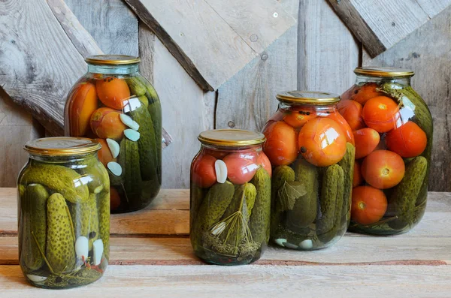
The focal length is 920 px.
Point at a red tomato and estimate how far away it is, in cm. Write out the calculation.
Location: (322, 142)
Opposite edges: (310, 120), (334, 163)
Size in pixels = √((334 − 310)² + (163 − 120)²) = 49 px
True size ≈ 6.2 cm
Distance from the camera = focal length × true size / size in pixels = 920 × 6.2 / 49 = 116.4 cm
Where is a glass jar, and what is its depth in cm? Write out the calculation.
Location: (388, 151)
Opposite edges: (385, 68), (391, 233)
Size in pixels = √((391 − 385)² + (233 − 68)²) = 165 px
True size ≈ 22.7 cm
Distance from the camera = focal length × true size / size in pixels = 920 × 22.7 / 165 = 126.6 cm
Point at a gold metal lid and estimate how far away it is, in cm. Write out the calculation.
Location: (62, 146)
Opposite edges: (23, 147), (101, 145)
Size in pixels = √((101 − 23)² + (147 − 145)²) = 78 px
True size ≈ 9.0 cm
Distance from the camera = focal length × true size / size in pixels = 920 × 9.0 / 78 = 106.2 cm
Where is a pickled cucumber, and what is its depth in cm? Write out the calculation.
Location: (34, 225)
Opposite edges: (33, 269), (35, 184)
Size in pixels = √((35 − 33)² + (269 − 184)²) = 85 px
True size ≈ 9.9 cm
Distance from the camera = focal length × true size / size in pixels = 920 × 9.9 / 85 = 107.2 cm
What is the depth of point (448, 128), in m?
1.581
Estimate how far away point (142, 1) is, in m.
1.480
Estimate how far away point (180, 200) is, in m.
1.433
